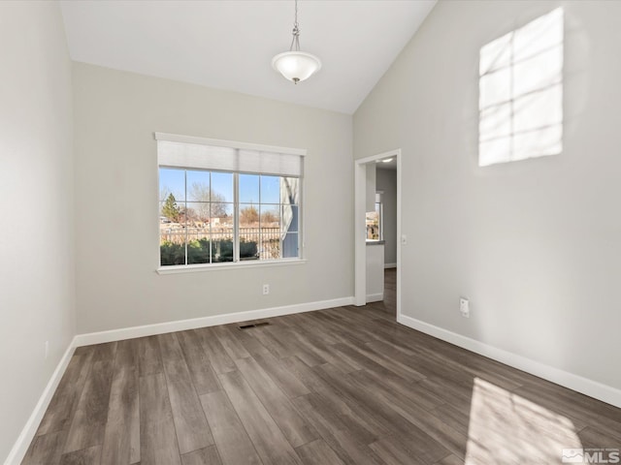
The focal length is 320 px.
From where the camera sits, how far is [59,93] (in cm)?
289

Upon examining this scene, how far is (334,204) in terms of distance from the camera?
16.5ft

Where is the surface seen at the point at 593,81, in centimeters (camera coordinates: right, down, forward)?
(211, -113, 241)

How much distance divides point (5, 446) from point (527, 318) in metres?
3.70

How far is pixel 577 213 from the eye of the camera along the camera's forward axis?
8.27 feet

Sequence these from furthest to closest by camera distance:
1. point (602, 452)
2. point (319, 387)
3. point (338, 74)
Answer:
point (338, 74)
point (319, 387)
point (602, 452)

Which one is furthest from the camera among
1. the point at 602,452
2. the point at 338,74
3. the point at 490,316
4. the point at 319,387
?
the point at 338,74

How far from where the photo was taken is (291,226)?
484cm

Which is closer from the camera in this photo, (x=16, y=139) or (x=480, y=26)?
(x=16, y=139)

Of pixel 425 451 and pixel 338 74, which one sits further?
pixel 338 74

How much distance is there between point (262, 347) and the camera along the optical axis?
11.3 ft

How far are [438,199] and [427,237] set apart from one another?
0.48 m

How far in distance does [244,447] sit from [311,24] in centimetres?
399

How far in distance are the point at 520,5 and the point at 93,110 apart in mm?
4320

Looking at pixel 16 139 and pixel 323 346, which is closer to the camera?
pixel 16 139

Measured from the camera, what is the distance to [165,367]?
297cm

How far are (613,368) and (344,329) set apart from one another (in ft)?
8.00

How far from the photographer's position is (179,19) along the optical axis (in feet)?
10.8

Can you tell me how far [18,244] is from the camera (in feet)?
6.19

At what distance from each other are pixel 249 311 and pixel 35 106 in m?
3.11

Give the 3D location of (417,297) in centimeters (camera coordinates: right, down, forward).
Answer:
(134, 82, 404)

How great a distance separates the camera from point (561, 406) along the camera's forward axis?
2.31 metres

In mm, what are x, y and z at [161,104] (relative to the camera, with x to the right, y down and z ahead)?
(-1758, -1518, 3809)
